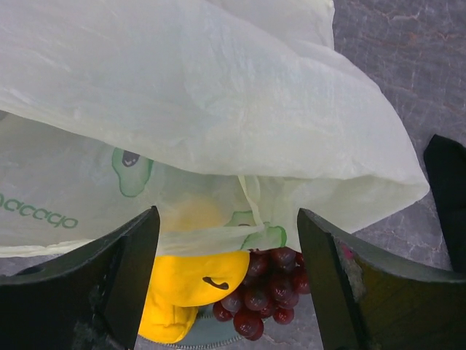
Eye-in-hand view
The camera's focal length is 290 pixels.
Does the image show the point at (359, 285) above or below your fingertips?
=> The point at (359, 285) appears below the fingertips in the image.
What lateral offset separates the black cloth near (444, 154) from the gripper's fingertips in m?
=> That's 0.253 metres right.
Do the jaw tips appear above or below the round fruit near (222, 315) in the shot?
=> The jaw tips appear above the round fruit near (222, 315) in the shot.
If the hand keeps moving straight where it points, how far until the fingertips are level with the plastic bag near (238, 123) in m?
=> 0.040 metres more.
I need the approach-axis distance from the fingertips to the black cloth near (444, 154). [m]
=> Something like 0.151 metres.
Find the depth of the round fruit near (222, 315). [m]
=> Somewhere near 0.251 metres.
